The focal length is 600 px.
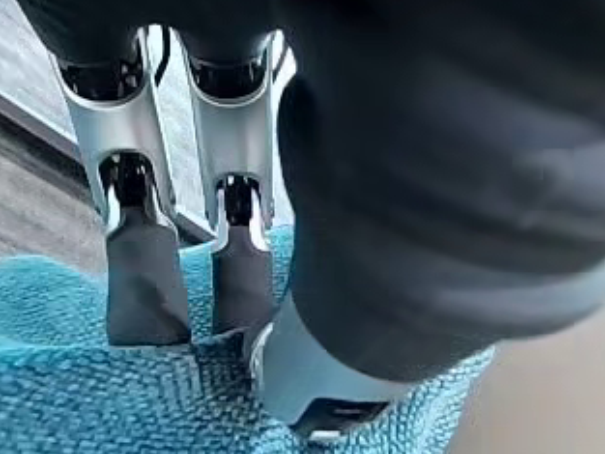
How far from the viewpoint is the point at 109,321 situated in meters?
0.138

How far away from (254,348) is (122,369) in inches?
1.07

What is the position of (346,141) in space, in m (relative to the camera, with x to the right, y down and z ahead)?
(0.004, -0.008, 0.065)

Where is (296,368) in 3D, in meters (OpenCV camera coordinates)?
(-0.001, 0.025, 0.104)

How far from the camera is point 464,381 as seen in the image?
177mm

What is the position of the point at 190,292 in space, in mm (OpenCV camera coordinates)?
(-30, 18, 161)

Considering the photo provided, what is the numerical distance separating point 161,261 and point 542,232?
0.323 ft

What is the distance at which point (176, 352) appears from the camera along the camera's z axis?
0.123m

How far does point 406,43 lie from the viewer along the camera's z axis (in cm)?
5.6

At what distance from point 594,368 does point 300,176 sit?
0.560ft

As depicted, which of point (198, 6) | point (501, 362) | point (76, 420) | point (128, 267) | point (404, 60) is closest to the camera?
point (404, 60)

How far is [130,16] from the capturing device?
0.092 meters

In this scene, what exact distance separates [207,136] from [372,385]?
0.083 meters

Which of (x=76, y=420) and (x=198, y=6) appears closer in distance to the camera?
(x=198, y=6)

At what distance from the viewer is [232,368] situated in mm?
126

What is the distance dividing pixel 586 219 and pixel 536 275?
1.1 cm

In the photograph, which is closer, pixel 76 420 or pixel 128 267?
pixel 76 420

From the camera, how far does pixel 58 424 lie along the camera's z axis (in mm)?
106

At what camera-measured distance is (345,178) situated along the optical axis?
0.068 meters

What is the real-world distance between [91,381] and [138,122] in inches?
2.35

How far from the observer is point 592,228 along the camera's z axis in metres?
0.063

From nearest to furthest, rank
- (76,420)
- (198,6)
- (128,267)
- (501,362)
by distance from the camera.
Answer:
(198,6), (76,420), (128,267), (501,362)
